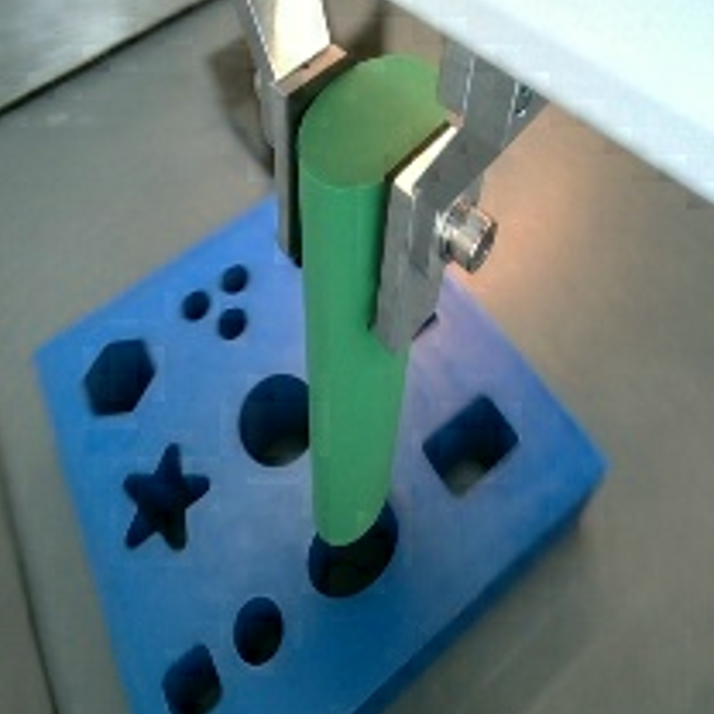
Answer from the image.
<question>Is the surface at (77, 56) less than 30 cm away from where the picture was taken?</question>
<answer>No</answer>
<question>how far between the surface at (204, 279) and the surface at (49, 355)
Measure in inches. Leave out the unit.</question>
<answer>4</answer>
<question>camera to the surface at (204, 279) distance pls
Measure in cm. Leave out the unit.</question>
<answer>33</answer>
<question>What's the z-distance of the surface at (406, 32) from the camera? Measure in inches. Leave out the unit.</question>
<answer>21</answer>
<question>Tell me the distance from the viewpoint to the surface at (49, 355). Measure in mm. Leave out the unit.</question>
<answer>308</answer>
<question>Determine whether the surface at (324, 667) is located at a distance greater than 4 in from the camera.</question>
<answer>Yes</answer>
